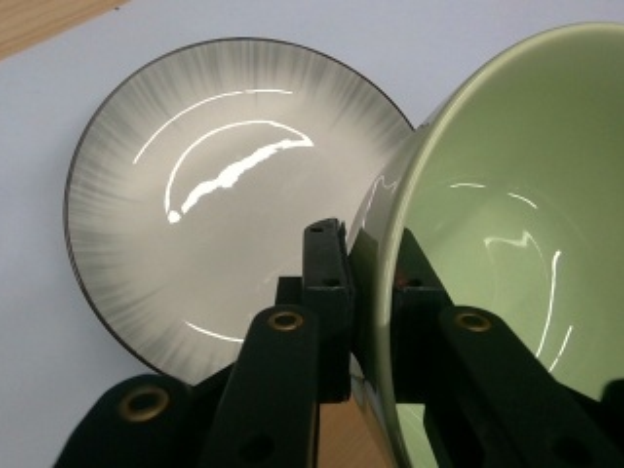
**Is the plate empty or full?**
Empty

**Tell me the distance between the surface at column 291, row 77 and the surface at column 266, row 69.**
~0.7 inches.

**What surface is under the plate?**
A white sheet or mat

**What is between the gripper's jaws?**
The rim of a green bowl or cup is between the gripper's jaws.

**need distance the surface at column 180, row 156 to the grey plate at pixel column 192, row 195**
~1.0 inches.

